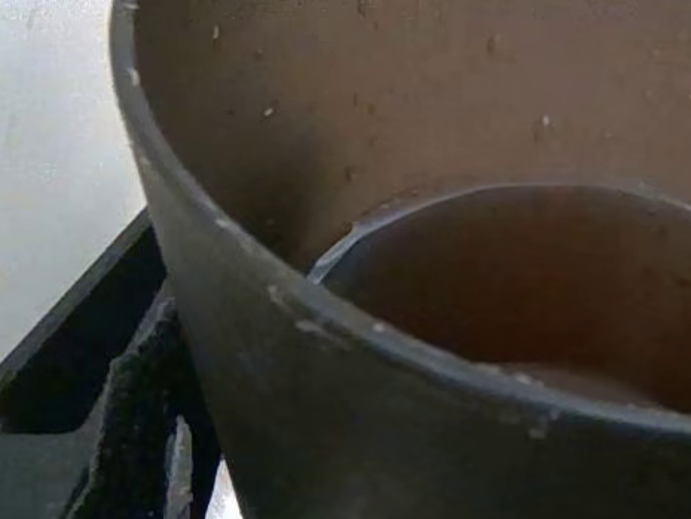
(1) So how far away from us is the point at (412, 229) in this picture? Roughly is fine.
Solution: 13 cm
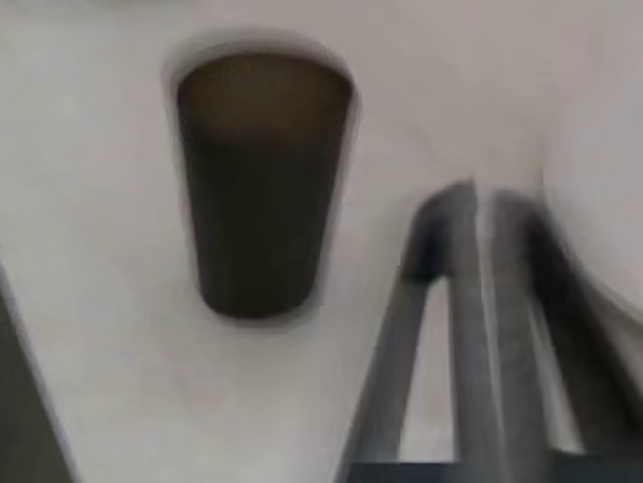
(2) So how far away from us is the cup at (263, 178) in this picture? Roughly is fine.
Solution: 34 cm
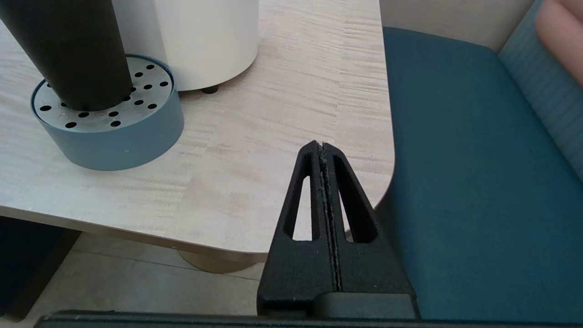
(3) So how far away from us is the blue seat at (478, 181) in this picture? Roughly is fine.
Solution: 67 cm
